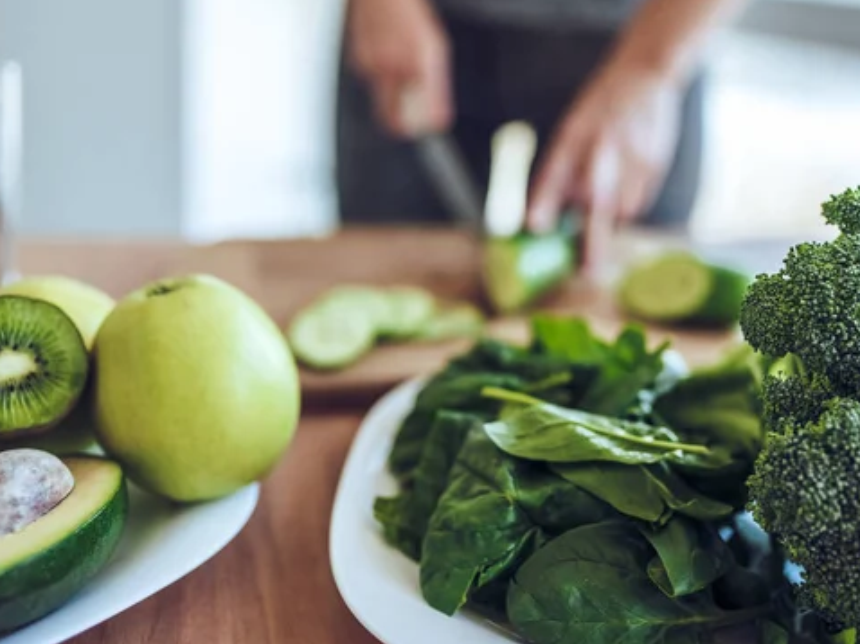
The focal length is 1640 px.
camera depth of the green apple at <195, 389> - 0.585 m.
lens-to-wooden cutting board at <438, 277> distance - 0.950 m.
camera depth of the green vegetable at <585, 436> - 0.583 m.
